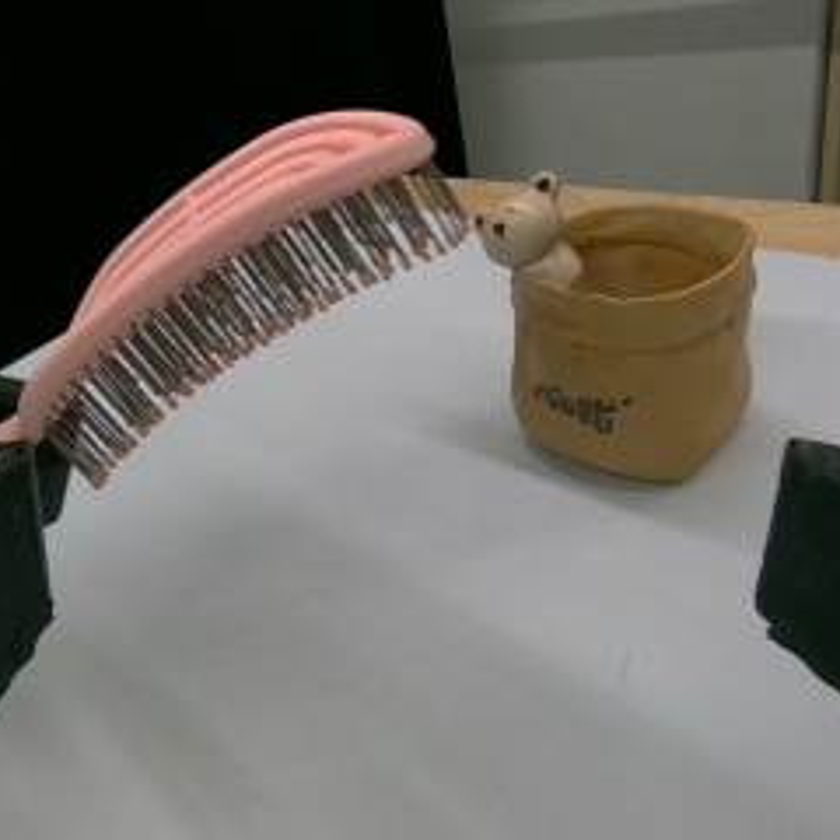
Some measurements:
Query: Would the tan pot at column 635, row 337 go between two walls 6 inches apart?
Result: yep
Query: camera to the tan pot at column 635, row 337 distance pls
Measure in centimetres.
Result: 23.6 centimetres
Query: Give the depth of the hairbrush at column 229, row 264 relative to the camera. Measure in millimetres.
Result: 180 millimetres
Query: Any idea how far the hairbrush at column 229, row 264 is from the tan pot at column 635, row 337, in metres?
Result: 0.131 metres
